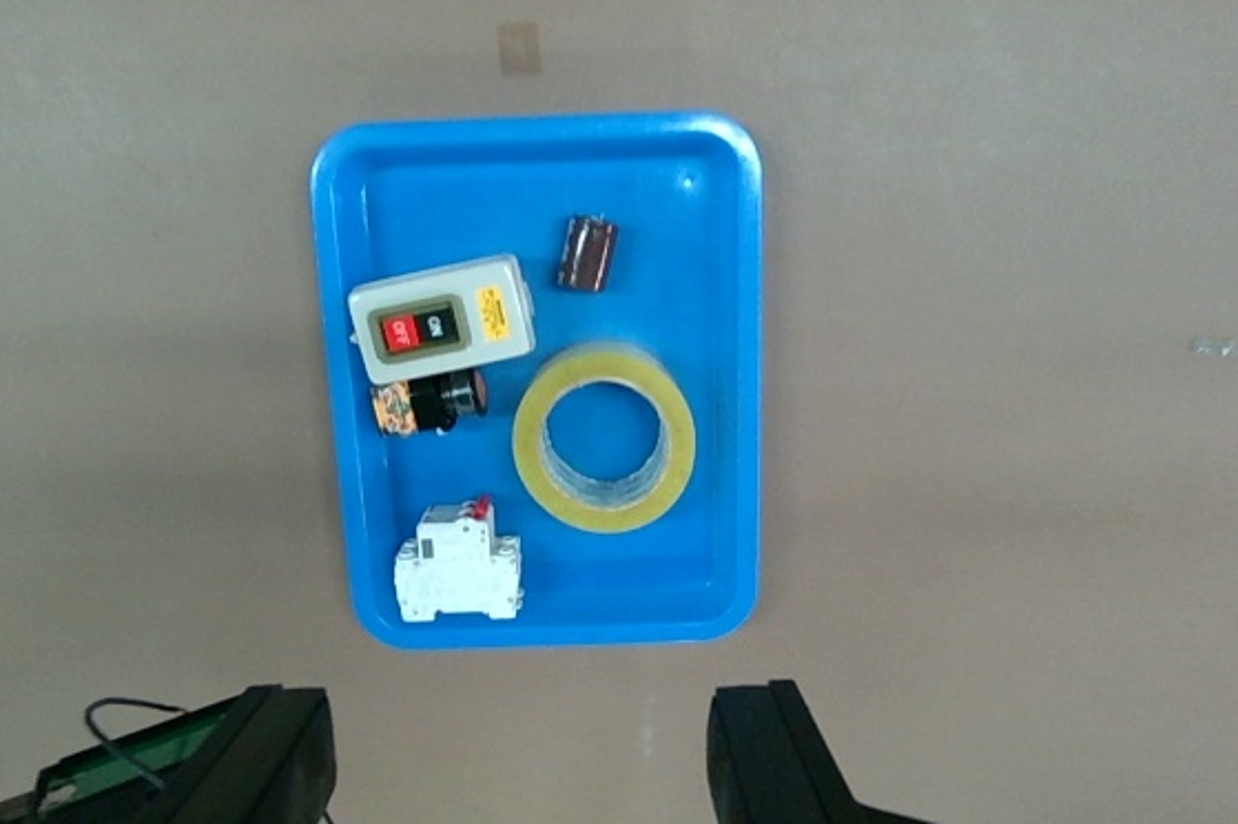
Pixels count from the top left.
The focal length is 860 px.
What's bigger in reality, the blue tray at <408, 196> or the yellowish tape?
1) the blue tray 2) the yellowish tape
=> 1)
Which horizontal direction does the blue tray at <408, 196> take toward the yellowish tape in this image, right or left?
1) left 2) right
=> 2)
